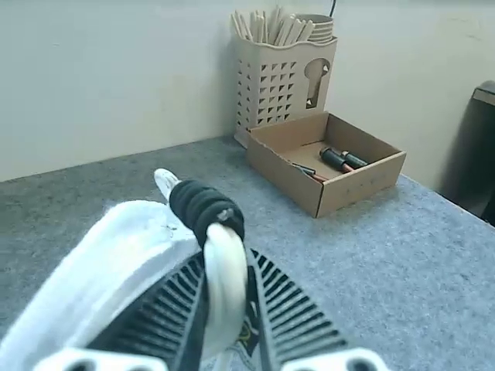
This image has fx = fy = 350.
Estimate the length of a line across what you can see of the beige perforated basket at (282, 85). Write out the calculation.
Real size ≈ 16.5 cm
Edge pixels: (236, 91), (325, 92)
Size in pixels = √((325 - 236)² + (92 - 91)²) = 89 px
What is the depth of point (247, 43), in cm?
53.3
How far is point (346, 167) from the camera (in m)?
0.569
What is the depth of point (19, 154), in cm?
46.0
